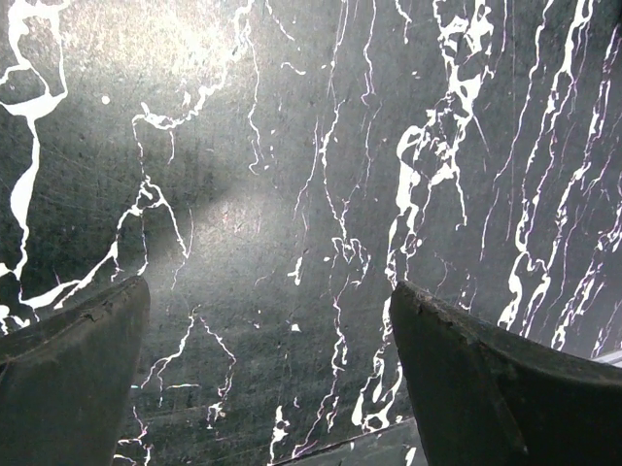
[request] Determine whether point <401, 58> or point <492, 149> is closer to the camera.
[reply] point <401, 58>
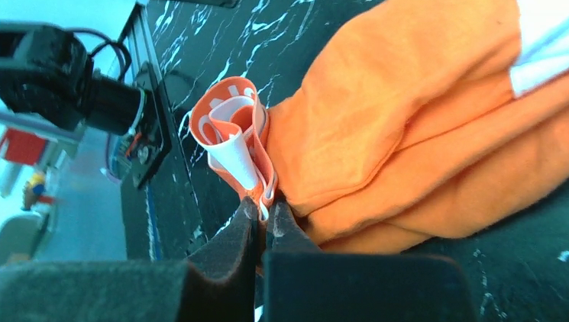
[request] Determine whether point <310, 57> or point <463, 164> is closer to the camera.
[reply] point <463, 164>
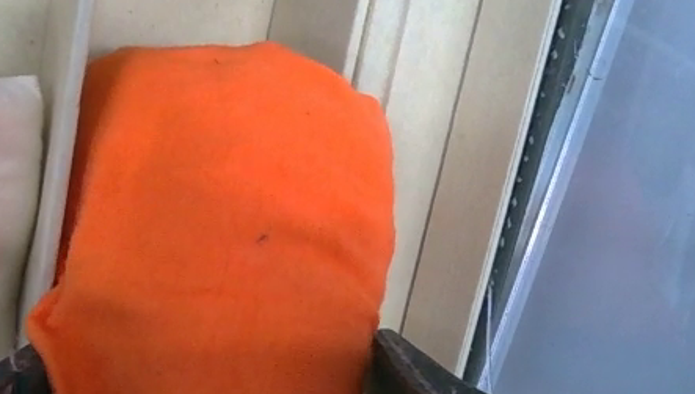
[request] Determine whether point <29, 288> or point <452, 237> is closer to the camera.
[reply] point <29, 288>
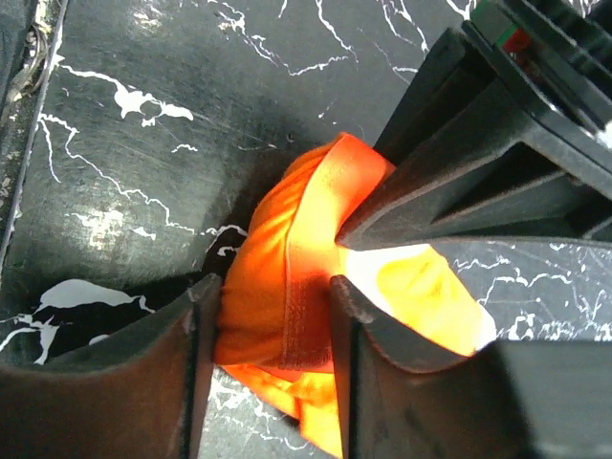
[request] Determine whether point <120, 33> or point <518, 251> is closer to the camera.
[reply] point <120, 33>
